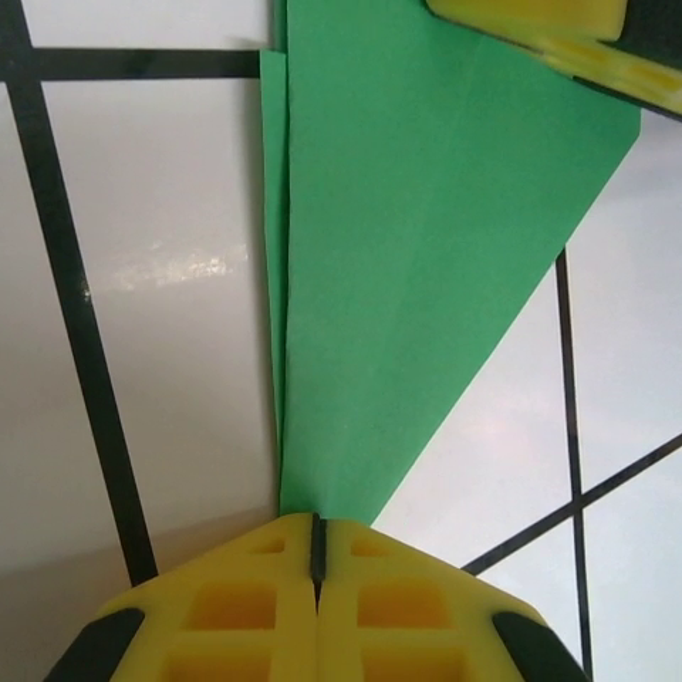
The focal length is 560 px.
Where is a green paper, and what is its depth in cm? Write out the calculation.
Position in the image: (273, 64)
Edges: (273, 53), (276, 433)
Apparent span = √((276 − 273)² + (433 − 53)²) = 380 px
True span ≈ 5.8 cm
Distance = focal length × true span ÷ apparent span = 560 × 5.8 ÷ 380 = 8.5 cm
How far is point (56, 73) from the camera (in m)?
0.07
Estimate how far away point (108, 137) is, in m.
0.07
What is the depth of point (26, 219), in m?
0.07
